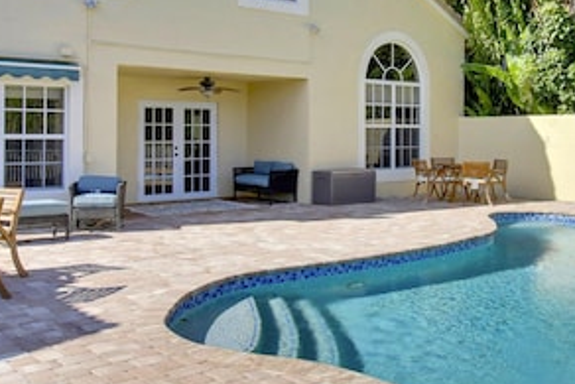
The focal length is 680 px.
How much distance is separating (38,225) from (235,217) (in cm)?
461

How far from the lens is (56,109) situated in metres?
15.5

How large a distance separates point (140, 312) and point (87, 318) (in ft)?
2.00

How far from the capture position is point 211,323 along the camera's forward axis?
30.7 feet

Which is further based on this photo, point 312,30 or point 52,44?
point 312,30

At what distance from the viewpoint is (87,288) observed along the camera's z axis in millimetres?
9679

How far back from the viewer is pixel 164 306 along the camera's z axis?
28.7 feet

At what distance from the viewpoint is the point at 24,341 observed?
7.42 m

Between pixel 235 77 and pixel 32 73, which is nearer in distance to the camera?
pixel 32 73

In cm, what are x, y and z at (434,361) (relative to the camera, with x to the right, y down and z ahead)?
(174, 197, 819)

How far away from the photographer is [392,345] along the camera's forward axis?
28.8 feet

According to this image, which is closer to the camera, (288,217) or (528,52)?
(288,217)

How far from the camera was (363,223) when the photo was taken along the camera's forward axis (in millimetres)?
16037

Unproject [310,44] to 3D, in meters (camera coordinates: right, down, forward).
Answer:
(0.68, -4.40, 19.69)

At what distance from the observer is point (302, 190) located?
20.1 m

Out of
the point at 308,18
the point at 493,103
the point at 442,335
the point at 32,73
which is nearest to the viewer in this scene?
the point at 442,335

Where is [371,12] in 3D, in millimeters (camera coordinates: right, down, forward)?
(2688, -5742, 21044)

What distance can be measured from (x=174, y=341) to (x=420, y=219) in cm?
1047

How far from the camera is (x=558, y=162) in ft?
70.0

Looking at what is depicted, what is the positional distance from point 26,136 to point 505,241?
11.0m

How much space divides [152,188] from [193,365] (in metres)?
14.2

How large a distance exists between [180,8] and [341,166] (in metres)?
7.00

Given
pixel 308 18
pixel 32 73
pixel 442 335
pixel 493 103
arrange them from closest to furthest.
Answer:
pixel 442 335
pixel 32 73
pixel 308 18
pixel 493 103
